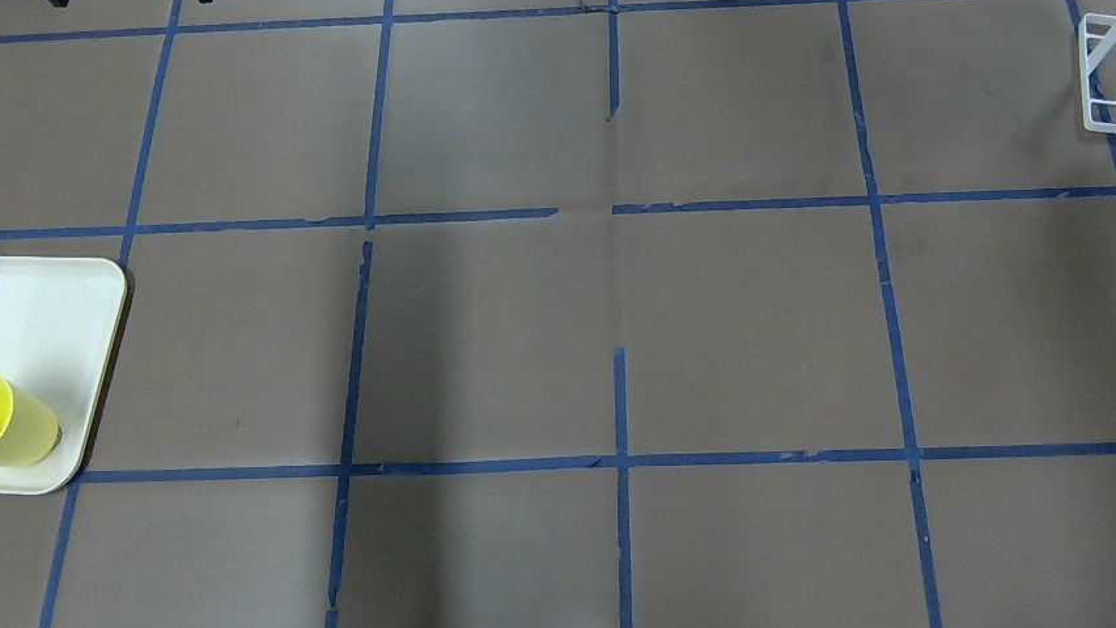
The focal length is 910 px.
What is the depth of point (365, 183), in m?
0.911
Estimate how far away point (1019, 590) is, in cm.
72.6
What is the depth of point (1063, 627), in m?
0.717
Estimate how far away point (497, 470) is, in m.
0.789
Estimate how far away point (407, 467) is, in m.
0.795
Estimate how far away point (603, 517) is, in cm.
76.8
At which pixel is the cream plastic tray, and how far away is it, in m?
(46, 325), 0.865 m
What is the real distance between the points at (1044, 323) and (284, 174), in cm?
73.6
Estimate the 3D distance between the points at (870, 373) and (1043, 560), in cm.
19.6
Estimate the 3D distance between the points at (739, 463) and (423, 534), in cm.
27.4
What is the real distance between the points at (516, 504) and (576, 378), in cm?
11.9
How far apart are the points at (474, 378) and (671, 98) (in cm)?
34.7
